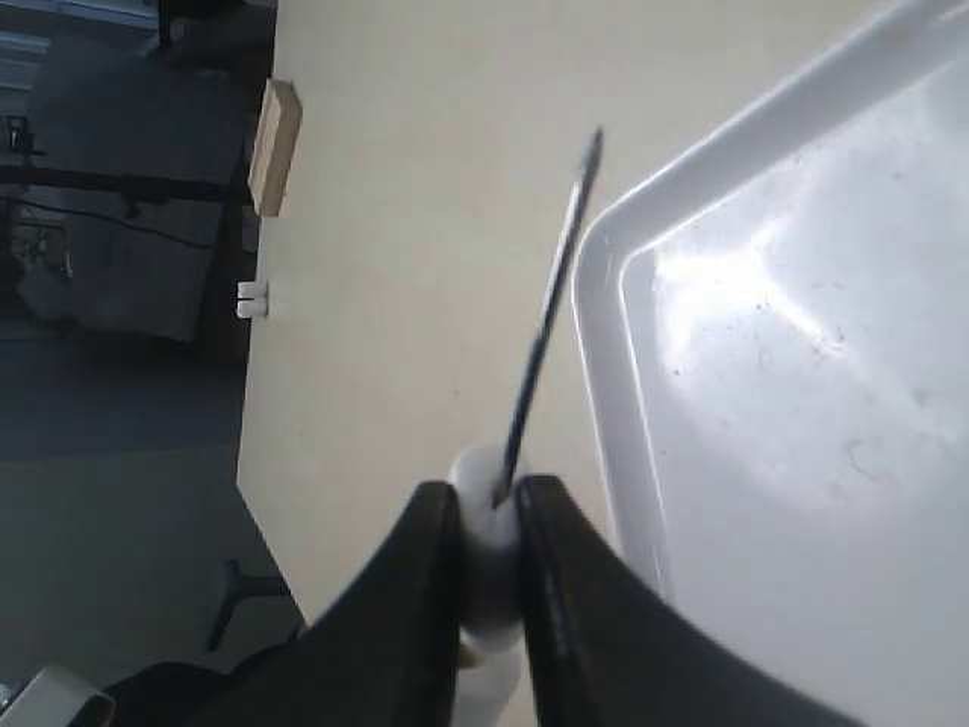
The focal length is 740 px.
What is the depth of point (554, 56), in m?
0.321
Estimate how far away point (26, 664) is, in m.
1.544
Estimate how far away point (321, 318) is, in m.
0.596
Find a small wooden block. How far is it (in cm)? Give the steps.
Pixel: (280, 117)
Edges: (261, 215), (287, 83)
Size in the image = √((287 - 261)² + (215 - 83)²) = 135 px
True size ≈ 12.4 cm
Distance from the camera = focal length × true size / size in the image = 740 × 12.4 / 135 = 68.0 cm
